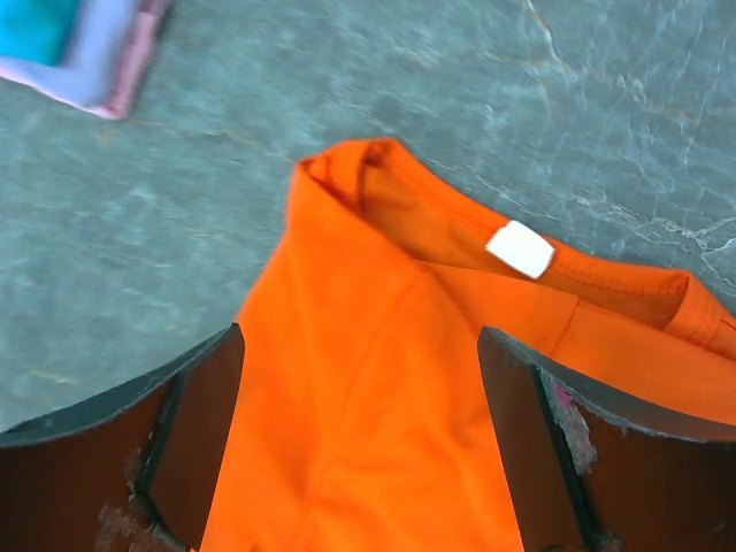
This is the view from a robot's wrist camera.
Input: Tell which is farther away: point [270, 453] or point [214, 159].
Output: point [214, 159]
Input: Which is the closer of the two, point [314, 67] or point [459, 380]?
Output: point [459, 380]
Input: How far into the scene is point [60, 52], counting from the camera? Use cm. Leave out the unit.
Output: 26.3
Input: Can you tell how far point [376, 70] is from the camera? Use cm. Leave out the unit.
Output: 23.7
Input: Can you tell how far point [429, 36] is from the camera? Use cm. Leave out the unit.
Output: 22.8
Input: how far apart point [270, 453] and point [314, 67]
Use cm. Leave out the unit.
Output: 21.2
